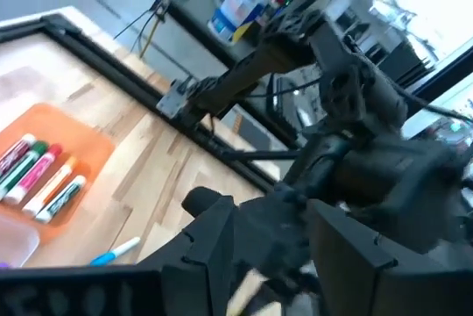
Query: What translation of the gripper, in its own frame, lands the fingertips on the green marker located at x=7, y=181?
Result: left 33.2 cm, down 9.7 cm and forward 24.4 cm
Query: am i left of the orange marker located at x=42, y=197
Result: no
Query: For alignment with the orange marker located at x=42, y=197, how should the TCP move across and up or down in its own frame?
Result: left 29.8 cm and down 12.6 cm
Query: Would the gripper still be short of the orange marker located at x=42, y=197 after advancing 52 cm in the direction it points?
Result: no
